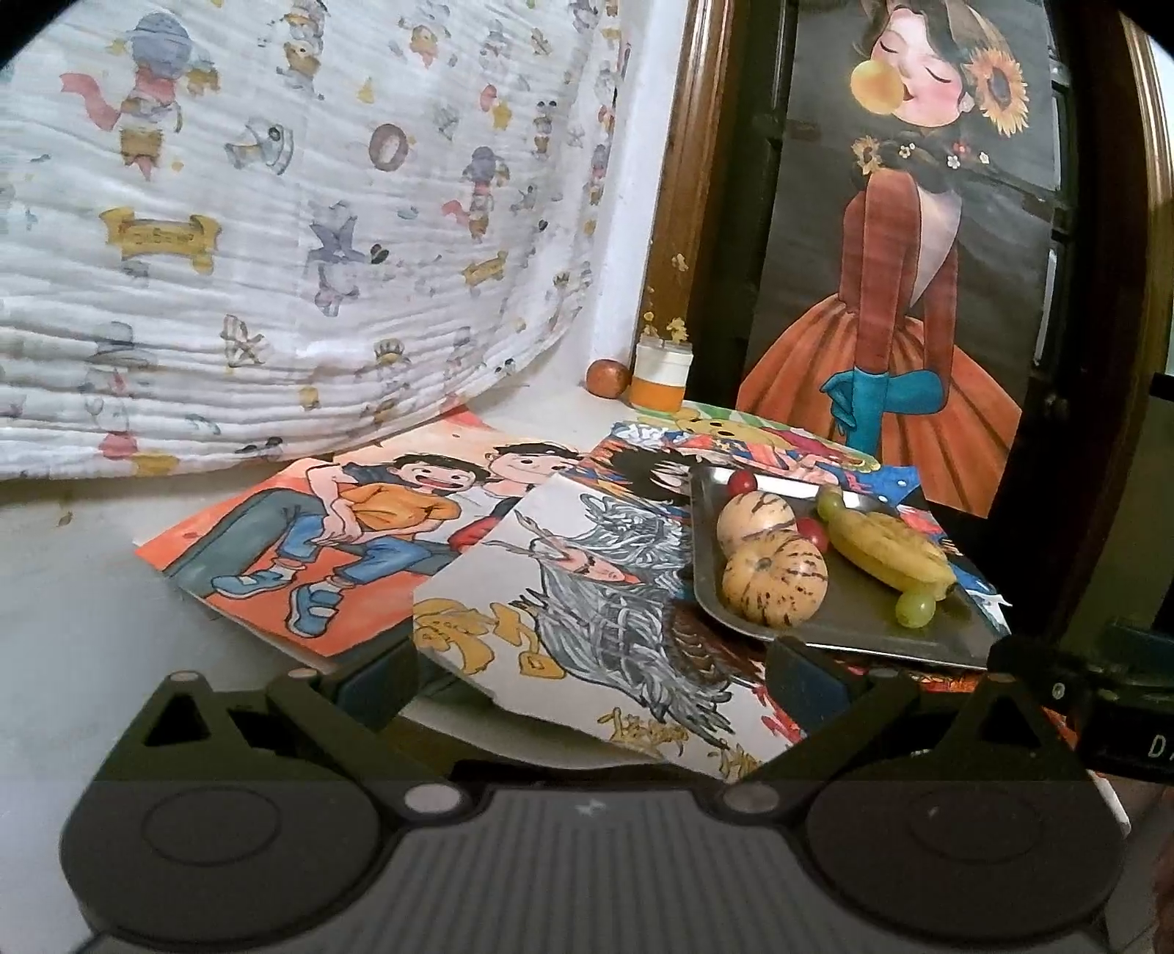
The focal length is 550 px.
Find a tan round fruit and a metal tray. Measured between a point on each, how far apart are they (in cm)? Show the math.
Tan round fruit: at (756, 511), depth: about 31.4 cm
Metal tray: at (858, 614), depth: about 29.7 cm
Difference across the image: about 8.9 cm
Depth difference = 31.4 - 29.7 = 1.7 cm
Straight-line distance = sqrt(difference across the image^2 + depth difference^2) = sqrt(8.9^2 + 1.7^2) = 9.1 cm
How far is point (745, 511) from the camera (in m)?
0.317
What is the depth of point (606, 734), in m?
0.162
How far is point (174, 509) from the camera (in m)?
0.243
